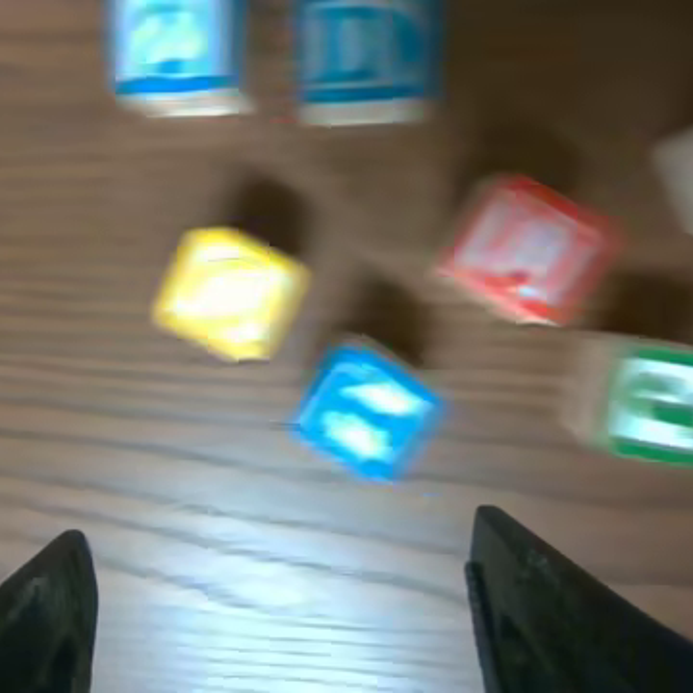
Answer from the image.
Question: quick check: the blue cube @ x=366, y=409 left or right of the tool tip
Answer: right

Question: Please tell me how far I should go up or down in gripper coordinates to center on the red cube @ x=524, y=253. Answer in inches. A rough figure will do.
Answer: up by 1

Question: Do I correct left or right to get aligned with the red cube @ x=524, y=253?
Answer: right

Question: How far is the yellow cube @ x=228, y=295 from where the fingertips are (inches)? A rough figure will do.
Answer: 4

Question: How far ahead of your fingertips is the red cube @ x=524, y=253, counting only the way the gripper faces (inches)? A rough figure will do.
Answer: 3

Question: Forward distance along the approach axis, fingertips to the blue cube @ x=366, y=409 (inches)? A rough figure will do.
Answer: 3

